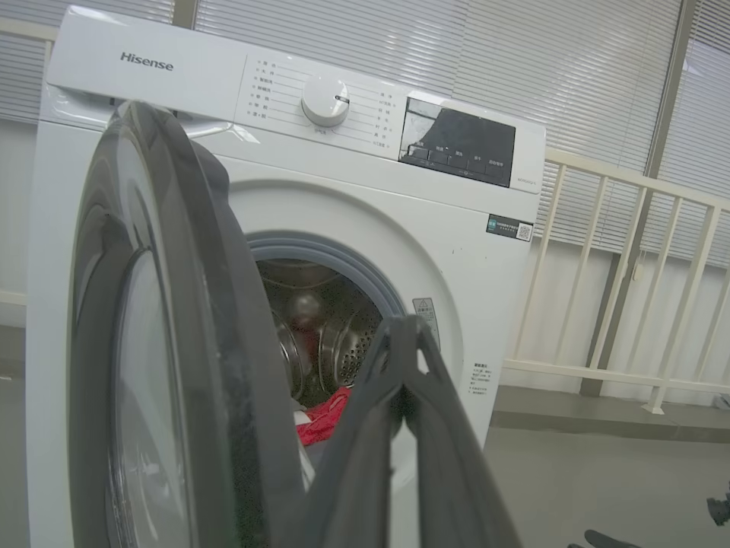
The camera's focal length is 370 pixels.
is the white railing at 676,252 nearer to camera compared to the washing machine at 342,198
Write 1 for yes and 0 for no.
0
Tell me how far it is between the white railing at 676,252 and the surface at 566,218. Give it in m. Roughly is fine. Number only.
0.44
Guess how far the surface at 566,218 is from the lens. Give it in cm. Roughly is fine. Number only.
121
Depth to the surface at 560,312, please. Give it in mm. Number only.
1298
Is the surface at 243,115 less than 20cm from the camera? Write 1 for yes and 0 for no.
0
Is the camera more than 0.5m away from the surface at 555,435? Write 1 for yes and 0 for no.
1
